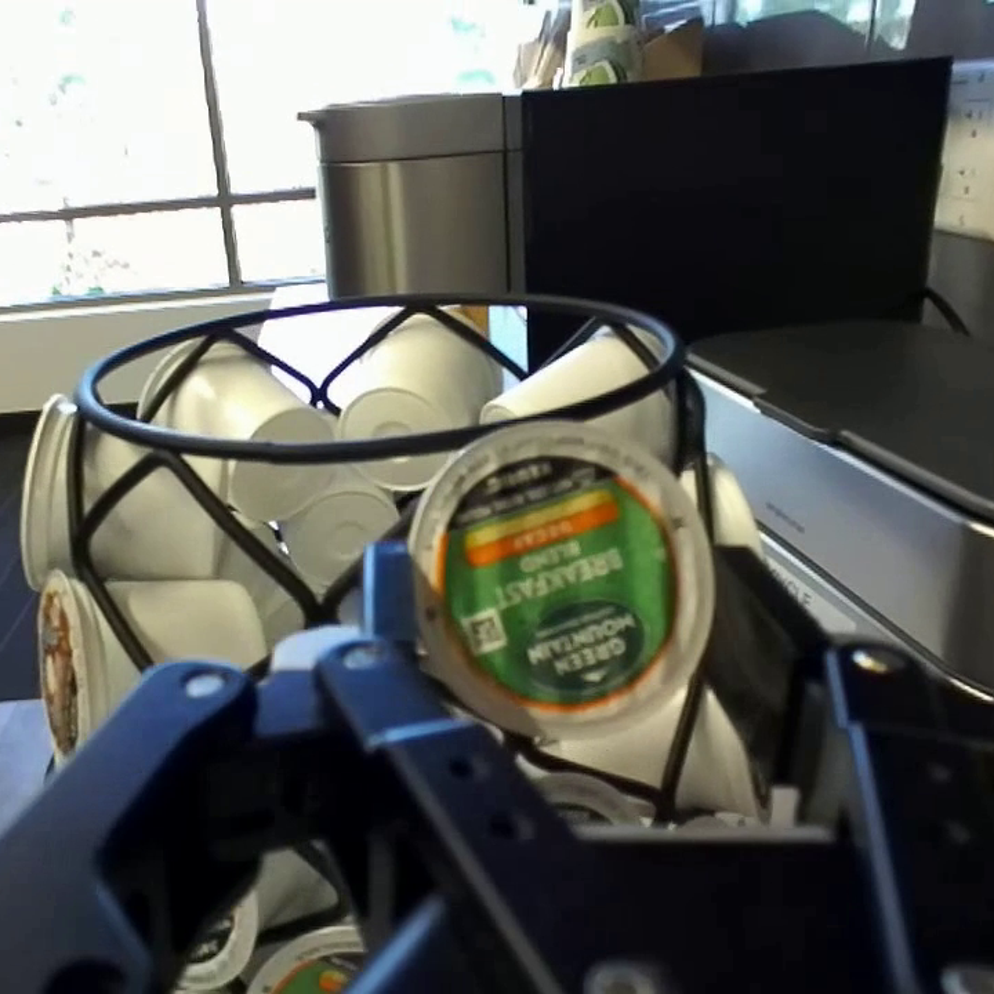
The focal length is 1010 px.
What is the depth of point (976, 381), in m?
0.359
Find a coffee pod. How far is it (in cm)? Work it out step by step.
Pixel: (562, 557)
Edges: (543, 421), (584, 736)
Apparent size = √((584 - 543)² + (736 - 421)²) = 318 px
Real size ≈ 4.9 cm
Depth = focal length · real size / apparent size = 1010 · 4.9 / 318 = 15.6 cm
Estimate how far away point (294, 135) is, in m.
3.817
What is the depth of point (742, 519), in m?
0.244
